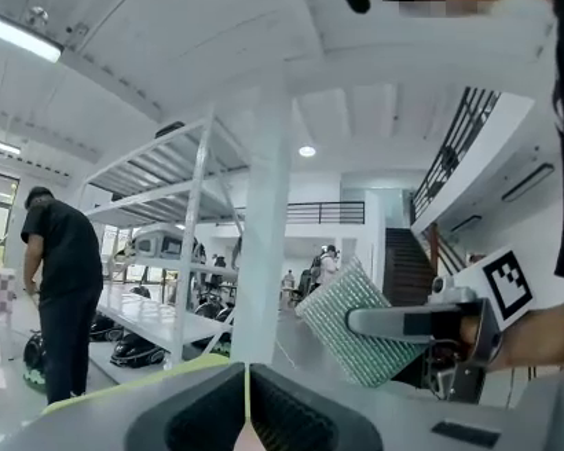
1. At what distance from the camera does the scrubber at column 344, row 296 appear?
approximately 0.206 metres
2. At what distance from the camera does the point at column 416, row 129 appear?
approximately 5.677 metres
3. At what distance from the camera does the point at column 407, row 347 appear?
approximately 0.175 metres
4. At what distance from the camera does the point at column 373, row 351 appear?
approximately 0.184 metres
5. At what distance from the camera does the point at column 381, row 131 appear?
approximately 5.789 metres
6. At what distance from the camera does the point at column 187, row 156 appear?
approximately 1.555 metres
